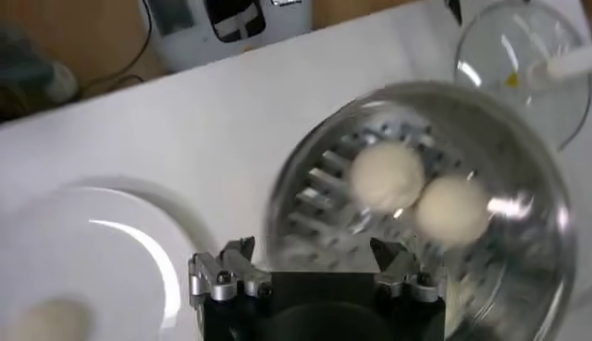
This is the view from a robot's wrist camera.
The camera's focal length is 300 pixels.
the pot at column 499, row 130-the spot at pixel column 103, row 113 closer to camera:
the pot at column 499, row 130
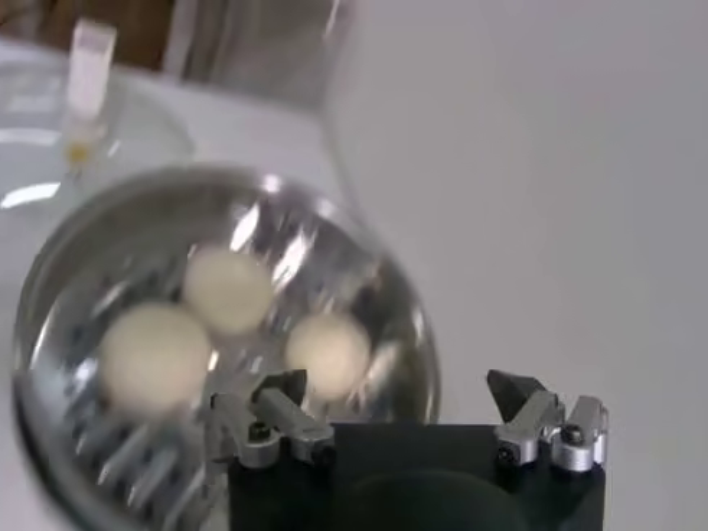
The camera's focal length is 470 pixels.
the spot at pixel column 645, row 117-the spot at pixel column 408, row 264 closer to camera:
the spot at pixel column 645, row 117
